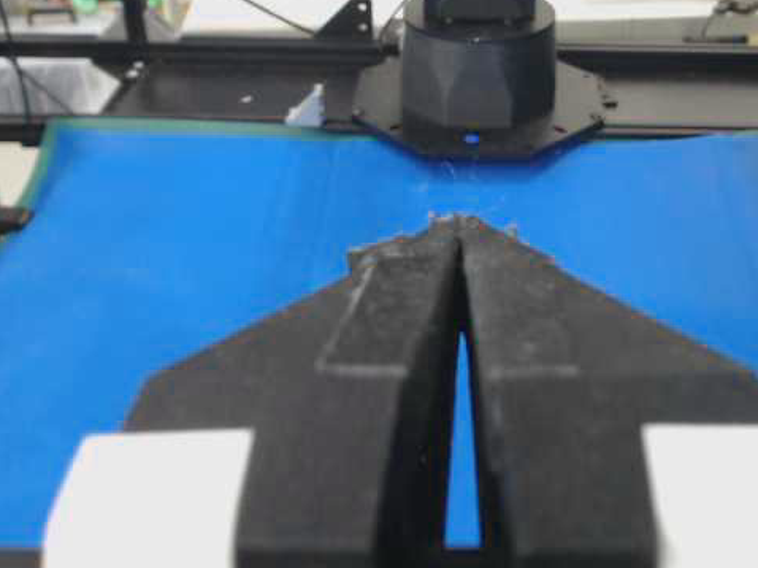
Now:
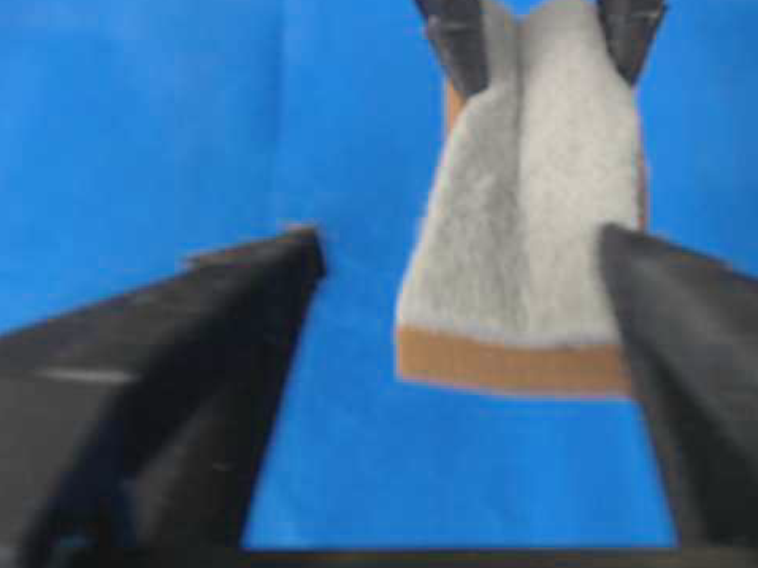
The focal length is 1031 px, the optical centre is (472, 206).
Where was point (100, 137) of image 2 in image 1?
[153, 361]
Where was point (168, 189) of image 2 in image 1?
hidden
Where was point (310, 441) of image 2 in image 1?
out of view
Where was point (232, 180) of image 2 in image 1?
hidden
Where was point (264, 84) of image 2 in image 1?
hidden
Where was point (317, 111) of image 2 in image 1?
hidden
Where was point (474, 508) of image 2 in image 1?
out of view
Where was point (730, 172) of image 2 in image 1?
hidden
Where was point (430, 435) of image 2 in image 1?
out of view
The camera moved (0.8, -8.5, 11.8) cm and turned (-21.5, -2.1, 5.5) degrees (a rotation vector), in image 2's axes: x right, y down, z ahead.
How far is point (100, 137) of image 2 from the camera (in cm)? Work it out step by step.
Match in image 1: (153, 361)
Lens distortion: small
Corrected for the turn = (153, 361) rotated by (21.5, 2.1, -5.5) degrees = (189, -2)
Disparity in y = -2 - 137 = -139 px
Pixels from centre = -2 - 206 = -208 px
Depth = (focal length × move down - pixels from centre × move ahead) / disparity = (1031 × (-8.5) - (-208) × 11.8) / (-139) = (-8763.5 - (-2454.4)) / (-139) = -6309.1 / (-139) = 45.4 cm
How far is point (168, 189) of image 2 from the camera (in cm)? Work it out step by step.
Match in image 1: hidden, so can't triangulate
Estimated depth ≈ 44.0 cm
